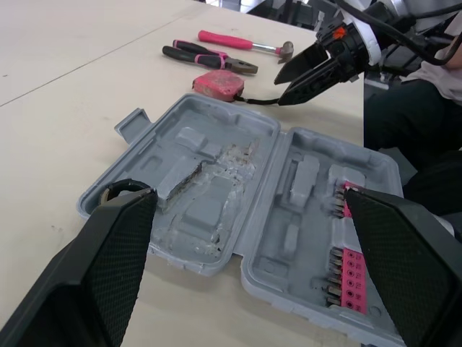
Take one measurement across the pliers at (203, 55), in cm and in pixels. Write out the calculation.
Real span ~ 15.2 cm
Edges: (164, 46), (257, 68)
Apparent span = sqrt((257 - 164)**2 + (68 - 46)**2) = 96 px
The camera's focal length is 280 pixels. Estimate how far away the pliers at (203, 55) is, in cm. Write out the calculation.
Depth = focal length * real span / apparent span = 280 * 15.2 / 96 = 44.3 cm
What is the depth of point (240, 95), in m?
0.395
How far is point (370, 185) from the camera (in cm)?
28.7
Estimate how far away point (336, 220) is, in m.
0.232
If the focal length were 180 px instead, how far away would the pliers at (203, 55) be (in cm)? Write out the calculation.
Depth = focal length * real span / apparent span = 180 * 15.2 / 96 = 28.5 cm
